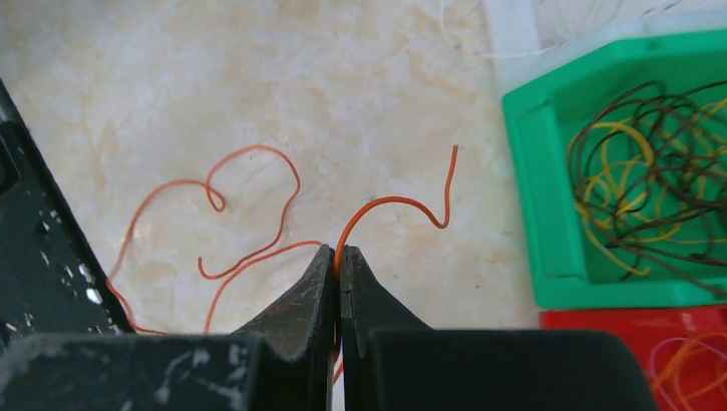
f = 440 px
- Taking depth into account, what's the distance between the point at (176, 21) and the point at (310, 201)? Roughly is fine.
- Approx. 0.17 meters.
- Taking depth into account, what's the distance between the point at (639, 112) and the point at (67, 304)? Roughly is fine.
- Approx. 0.36 meters.
- Taking depth into account, what's the distance between the point at (337, 177) and the point at (376, 235)? Roughly is fine.
- Approx. 0.04 meters.
- Give the depth of the point at (350, 50) relative to the camera. Roughly is fine.
- Approx. 0.29 meters.
- If I'm looking through this camera, how far away is the point at (67, 304)? Roughly is fine.
- Approx. 0.27 meters.
- Please verify whether the lens is less than 0.1 meters from the point at (376, 235).
- Nope.
- Depth check: which is nearer the camera, the point at (176, 21) or the point at (639, 112)?
- The point at (639, 112).
- How far is the point at (337, 177) from where the picture was taken? Roughly is fine.
- Approx. 0.28 meters.
